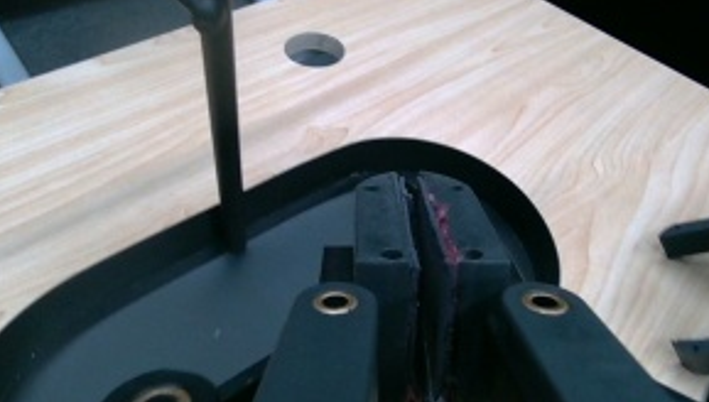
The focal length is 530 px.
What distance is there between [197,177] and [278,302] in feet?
0.34

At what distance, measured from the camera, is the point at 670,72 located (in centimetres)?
46.9

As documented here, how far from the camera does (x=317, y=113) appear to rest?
384 millimetres

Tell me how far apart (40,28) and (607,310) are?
65.42 inches

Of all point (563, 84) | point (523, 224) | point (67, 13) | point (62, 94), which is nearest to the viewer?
point (523, 224)

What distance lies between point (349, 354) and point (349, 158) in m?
0.27

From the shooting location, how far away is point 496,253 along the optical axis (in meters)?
0.08

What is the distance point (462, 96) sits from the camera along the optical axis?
414 mm

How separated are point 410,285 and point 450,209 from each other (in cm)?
2.0

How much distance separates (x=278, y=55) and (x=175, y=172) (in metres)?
0.14

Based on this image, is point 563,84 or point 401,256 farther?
point 563,84

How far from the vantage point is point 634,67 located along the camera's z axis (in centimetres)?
46.7

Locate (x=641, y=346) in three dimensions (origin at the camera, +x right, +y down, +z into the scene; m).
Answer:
(0.155, 0.079, 0.288)

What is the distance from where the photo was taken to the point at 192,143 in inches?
13.86

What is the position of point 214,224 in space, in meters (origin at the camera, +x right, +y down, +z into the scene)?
(-0.075, 0.012, 0.285)

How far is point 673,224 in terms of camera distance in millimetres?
349

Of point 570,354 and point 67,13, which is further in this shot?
point 67,13

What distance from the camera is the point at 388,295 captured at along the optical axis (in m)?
0.08

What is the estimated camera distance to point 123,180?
12.82 inches

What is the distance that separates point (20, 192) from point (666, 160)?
17.10 inches

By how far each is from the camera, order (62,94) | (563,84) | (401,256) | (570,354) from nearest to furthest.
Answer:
(570,354), (401,256), (62,94), (563,84)

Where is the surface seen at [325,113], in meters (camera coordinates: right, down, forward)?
(-0.021, -0.063, 0.385)

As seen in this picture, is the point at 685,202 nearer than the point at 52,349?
No
